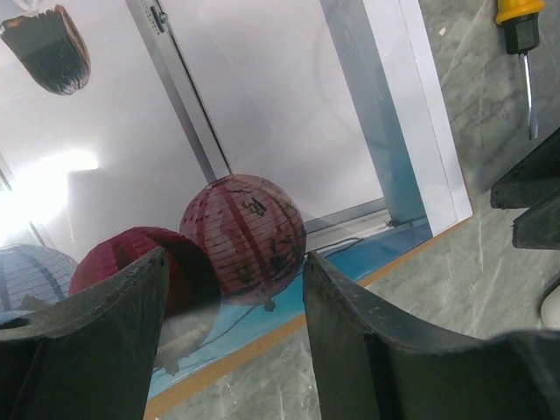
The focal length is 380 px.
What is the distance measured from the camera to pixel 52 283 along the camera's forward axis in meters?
0.14

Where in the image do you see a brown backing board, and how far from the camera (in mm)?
[264,346], 179 mm

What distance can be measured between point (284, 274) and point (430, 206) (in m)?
0.08

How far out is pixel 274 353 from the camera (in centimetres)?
18.6

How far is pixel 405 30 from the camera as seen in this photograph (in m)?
0.18

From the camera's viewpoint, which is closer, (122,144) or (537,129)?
(122,144)

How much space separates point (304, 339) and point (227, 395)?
0.152 feet

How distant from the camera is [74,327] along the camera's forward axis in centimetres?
7.0

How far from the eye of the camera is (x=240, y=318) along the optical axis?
0.560 ft

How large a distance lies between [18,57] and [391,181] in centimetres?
16.2

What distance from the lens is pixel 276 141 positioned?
16.3 centimetres

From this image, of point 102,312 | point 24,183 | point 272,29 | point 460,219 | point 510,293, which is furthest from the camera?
point 510,293

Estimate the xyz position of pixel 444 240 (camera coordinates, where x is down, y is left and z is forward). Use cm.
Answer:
(1.7, -8.9, 21.2)

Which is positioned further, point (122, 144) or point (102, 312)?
point (122, 144)

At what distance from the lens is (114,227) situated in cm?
14.5

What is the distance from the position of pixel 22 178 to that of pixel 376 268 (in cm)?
16.0

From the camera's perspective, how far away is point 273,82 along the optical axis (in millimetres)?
158

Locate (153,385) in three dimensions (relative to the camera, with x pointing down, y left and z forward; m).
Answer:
(0.078, 0.056, 0.162)
